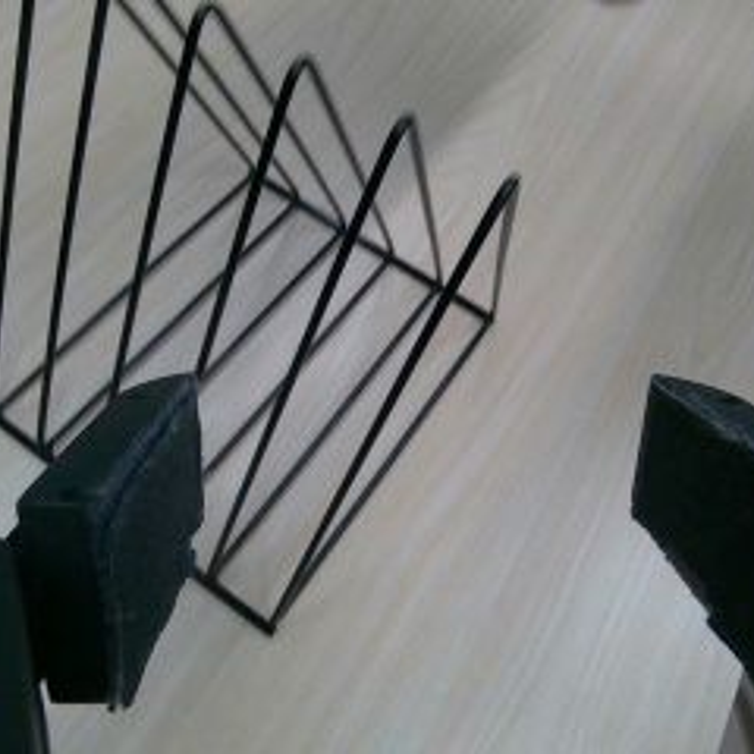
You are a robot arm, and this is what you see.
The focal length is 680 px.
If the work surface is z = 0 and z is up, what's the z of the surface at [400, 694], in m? 0.000
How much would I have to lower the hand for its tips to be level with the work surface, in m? 0.197
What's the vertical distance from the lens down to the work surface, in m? 0.300
